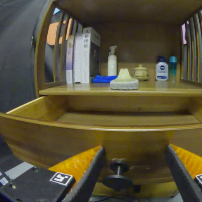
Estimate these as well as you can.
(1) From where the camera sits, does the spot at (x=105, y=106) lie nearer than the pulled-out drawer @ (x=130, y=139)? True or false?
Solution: False
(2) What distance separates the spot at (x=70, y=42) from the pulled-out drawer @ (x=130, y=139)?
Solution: roughly 19 inches
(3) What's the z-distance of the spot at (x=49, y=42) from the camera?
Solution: 42 inches from the camera.
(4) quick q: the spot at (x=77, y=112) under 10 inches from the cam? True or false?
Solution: False
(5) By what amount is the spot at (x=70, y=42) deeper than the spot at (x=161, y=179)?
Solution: Approximately 13 inches.
